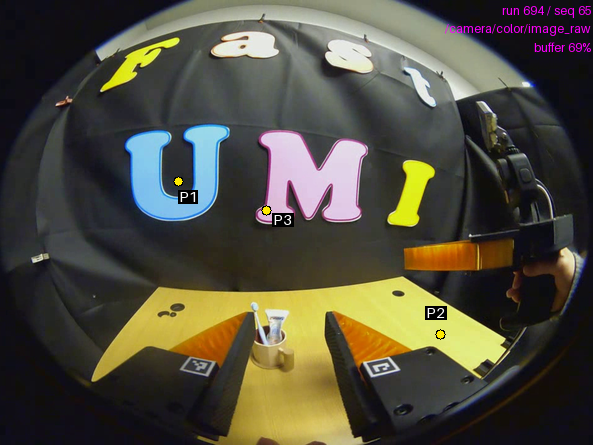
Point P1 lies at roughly 47.8 centimetres from the camera.
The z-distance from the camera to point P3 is 58.1 centimetres.
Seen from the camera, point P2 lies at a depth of 40.5 centimetres.
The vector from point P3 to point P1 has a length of 28.1 centimetres.
